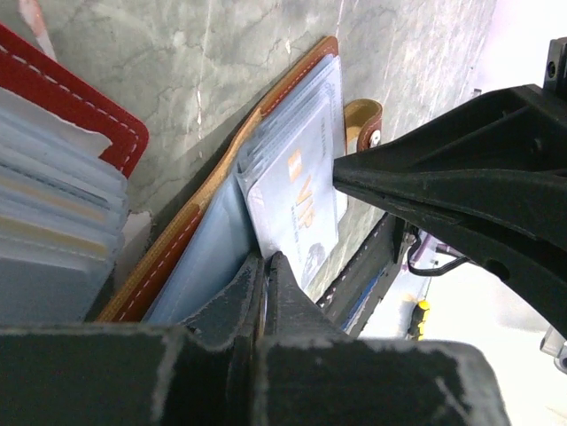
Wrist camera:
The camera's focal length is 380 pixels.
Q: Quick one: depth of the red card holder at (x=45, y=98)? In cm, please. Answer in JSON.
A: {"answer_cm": 6.7}
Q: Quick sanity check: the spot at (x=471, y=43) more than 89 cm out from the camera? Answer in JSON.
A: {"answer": false}
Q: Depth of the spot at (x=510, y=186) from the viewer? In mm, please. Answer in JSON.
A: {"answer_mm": 112}
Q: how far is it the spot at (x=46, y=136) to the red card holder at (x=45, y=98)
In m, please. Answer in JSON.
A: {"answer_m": 0.008}
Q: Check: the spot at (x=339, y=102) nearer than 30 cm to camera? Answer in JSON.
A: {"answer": true}
